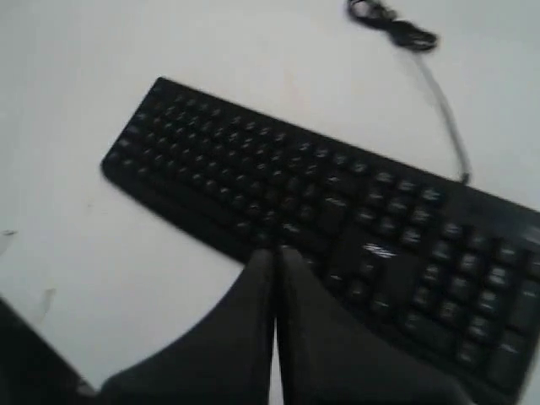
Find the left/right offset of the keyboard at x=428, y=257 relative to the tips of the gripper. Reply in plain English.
Probably 0.12 m to the right.
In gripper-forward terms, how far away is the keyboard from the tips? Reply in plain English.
0.17 m ahead.
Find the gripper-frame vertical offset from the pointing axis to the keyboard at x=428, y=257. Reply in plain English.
Move the gripper 0.09 m down.
